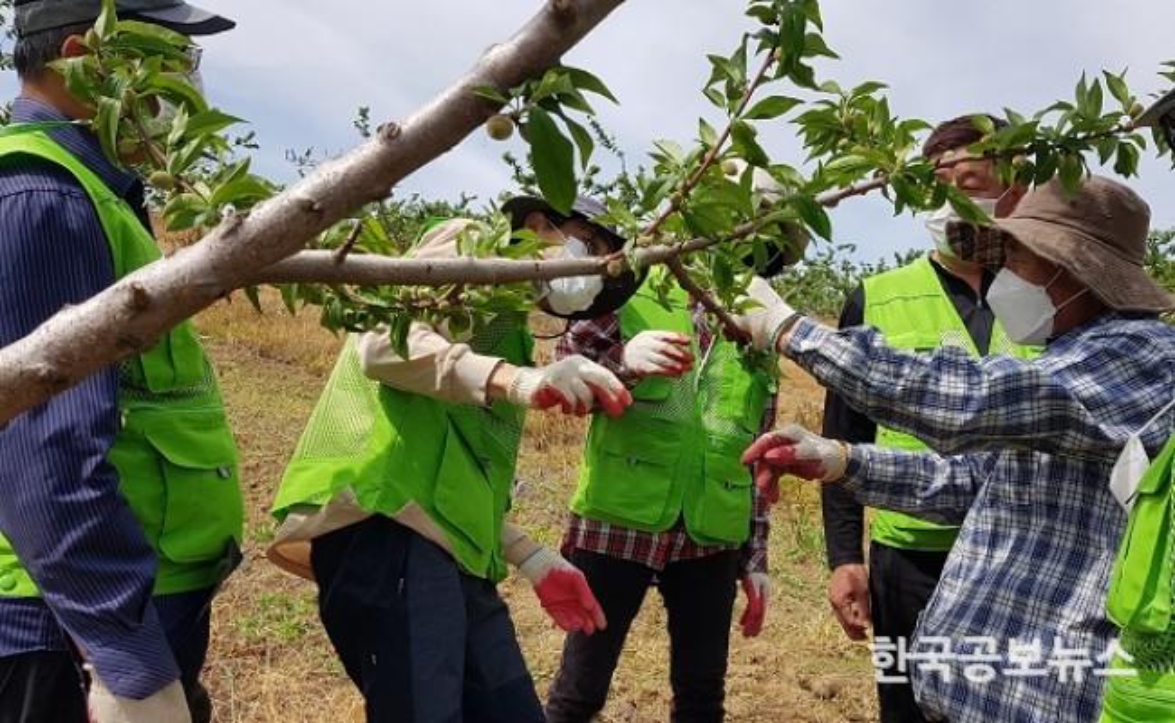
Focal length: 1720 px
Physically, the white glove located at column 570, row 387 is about 0.21 metres in length.
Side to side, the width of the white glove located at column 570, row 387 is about 0.10 metres.
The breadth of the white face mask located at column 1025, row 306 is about 0.15 metres.
